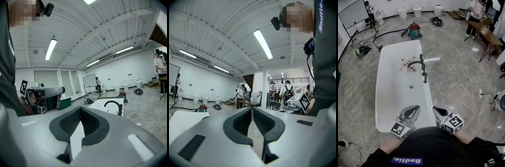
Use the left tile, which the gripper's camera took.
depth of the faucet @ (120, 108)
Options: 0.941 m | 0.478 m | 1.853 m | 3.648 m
0.478 m
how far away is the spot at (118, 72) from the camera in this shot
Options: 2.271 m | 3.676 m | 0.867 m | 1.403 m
3.676 m
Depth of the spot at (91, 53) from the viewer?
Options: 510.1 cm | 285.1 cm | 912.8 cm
285.1 cm
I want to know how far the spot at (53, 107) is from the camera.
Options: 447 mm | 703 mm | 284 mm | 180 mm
180 mm
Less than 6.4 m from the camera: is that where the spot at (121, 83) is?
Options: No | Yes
Yes
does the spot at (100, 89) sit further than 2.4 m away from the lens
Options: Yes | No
Yes
